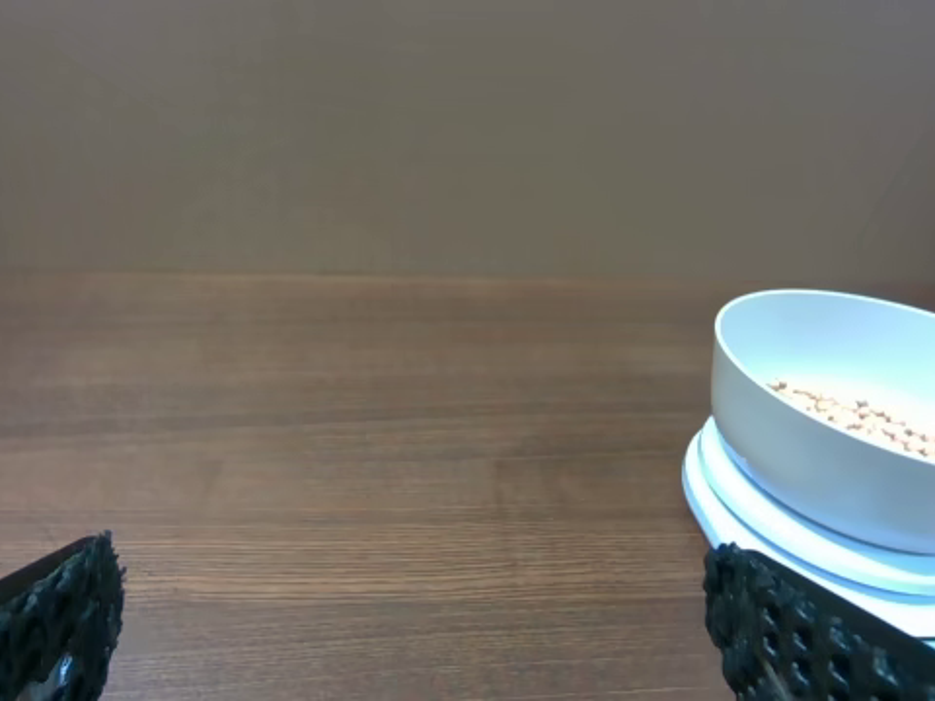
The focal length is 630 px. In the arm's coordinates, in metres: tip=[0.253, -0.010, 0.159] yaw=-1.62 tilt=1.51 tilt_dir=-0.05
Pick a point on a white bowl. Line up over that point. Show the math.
White bowl: at (881, 351)
Where the gripper would land: below the image
Offset right in the image ≈ 0.268 m
Offset up in the image ≈ 0.253 m
Image right, in the arm's axes = (cos(yaw), sin(yaw)) = (cos(-1.62), sin(-1.62)) = (-0.049, -0.999)
Image up, in the arm's axes = (-sin(yaw), cos(yaw)) = (0.999, -0.049)
Move = offset right * image right + offset up * image up = 0.268 * (-0.049, -0.999) + 0.253 * (0.999, -0.049) = (0.240, -0.280) m
New position = tip + move = (0.253, -0.010) + (0.240, -0.280) = (0.493, -0.290) m
Distance to move = sqrt(0.240^2 + (-0.280)^2) = 0.369 m
Lined up already (within 0.02 m)? 0.369 >= 0.02, so no
